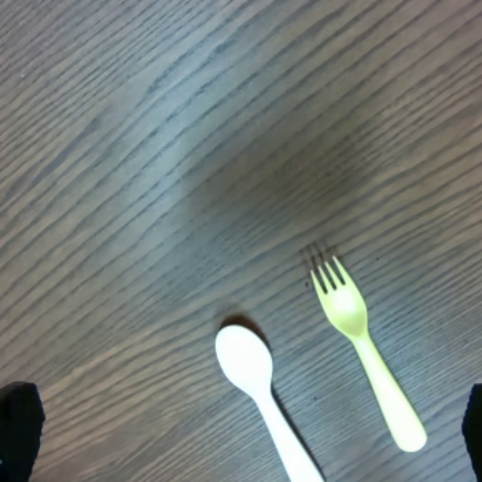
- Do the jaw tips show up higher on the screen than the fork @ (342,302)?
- No.
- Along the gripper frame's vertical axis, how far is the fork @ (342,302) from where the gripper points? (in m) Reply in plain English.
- In gripper coordinates, the vertical correction needed to align with the fork @ (342,302) is 0.078 metres down.
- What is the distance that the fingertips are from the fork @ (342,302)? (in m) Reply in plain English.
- The fingertips are 0.195 metres from the fork @ (342,302).
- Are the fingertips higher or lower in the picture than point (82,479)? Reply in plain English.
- The fingertips are higher in the picture.
